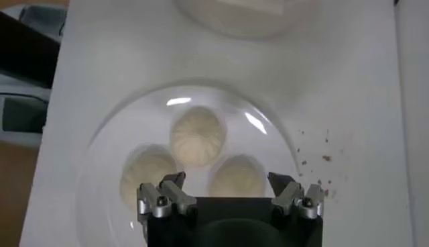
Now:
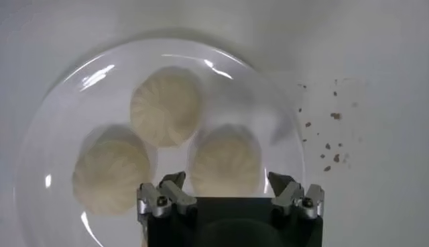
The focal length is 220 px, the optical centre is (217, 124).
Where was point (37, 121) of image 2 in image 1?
[101, 135]
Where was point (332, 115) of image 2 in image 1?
[323, 157]
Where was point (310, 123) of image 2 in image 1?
[305, 162]
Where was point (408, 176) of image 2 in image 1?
[386, 215]
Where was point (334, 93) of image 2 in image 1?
[326, 140]
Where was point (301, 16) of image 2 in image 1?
[303, 80]
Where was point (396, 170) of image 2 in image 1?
[376, 209]
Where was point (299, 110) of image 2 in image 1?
[298, 150]
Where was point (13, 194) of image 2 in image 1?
[69, 189]
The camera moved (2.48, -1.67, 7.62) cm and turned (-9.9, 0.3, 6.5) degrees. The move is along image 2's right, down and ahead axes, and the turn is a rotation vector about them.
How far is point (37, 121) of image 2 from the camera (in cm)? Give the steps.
Same point in image 1: (101, 135)
Lens distortion: small
Corrected for the turn = (101, 135) rotated by (9.9, -0.3, -6.5) degrees = (99, 110)
Shift in x = 99 − 37 = 62 px
Pixels from centre = 99 − 217 = -118 px
Depth = (focal length × move right − pixels from centre × move ahead) ÷ shift = (220 × 2.48 − (-118) × 7.62) ÷ 62 = (545.6 − (-899.16)) ÷ 62 = 1444.76 ÷ 62 = 23.3 cm
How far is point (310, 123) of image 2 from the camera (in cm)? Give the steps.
Same point in image 1: (305, 162)
Lens distortion: small
Corrected for the turn = (305, 162) rotated by (9.9, -0.3, -6.5) degrees = (304, 114)
Shift in y = 114 − 123 = -9 px, too small to triangulate
Depth by eye ≈ 27.9 cm
